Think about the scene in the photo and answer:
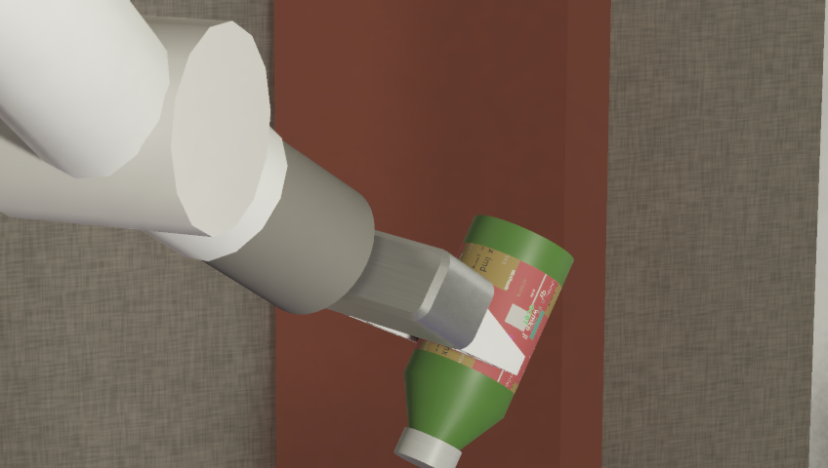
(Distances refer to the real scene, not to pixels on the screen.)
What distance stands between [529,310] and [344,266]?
0.448 feet

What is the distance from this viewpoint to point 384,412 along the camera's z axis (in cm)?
395.8

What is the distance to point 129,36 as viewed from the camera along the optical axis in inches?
41.88

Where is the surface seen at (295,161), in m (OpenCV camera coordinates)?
(-0.051, -0.031, 1.223)

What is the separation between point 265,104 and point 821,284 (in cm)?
62.6

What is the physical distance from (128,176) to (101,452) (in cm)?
298.0

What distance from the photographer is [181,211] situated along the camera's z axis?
1.135 m

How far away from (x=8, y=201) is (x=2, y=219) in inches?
110.57

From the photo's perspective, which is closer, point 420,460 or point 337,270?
point 337,270

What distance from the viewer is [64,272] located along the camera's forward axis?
3.999 meters

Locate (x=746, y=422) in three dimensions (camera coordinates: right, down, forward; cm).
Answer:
(52.6, 29.9, 448.0)

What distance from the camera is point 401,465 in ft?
12.970

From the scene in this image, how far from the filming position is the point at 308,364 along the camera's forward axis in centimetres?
403.4

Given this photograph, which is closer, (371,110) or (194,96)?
(194,96)

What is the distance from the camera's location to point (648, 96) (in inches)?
169.26

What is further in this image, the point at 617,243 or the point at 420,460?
the point at 617,243

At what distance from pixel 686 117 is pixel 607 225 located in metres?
0.206

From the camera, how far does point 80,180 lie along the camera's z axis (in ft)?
3.748

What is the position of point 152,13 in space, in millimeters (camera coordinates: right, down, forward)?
(-366, -310, 3974)

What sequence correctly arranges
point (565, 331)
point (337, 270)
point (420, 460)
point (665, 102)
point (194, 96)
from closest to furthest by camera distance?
1. point (194, 96)
2. point (337, 270)
3. point (420, 460)
4. point (565, 331)
5. point (665, 102)

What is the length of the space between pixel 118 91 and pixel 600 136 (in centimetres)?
269.8

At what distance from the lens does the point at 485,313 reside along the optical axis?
1.299m

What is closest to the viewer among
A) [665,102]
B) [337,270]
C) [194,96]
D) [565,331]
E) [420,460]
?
[194,96]
